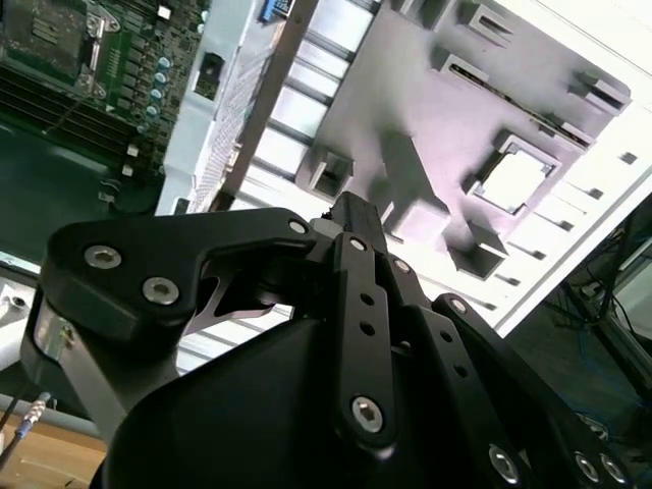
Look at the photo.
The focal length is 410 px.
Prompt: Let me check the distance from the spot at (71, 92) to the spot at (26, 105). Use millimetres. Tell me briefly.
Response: ~44mm

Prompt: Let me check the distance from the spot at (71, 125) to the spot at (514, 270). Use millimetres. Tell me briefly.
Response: ~452mm

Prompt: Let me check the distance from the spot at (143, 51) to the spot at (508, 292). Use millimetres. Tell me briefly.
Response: ~426mm

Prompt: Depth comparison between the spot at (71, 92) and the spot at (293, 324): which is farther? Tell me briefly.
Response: My answer is the spot at (71, 92).

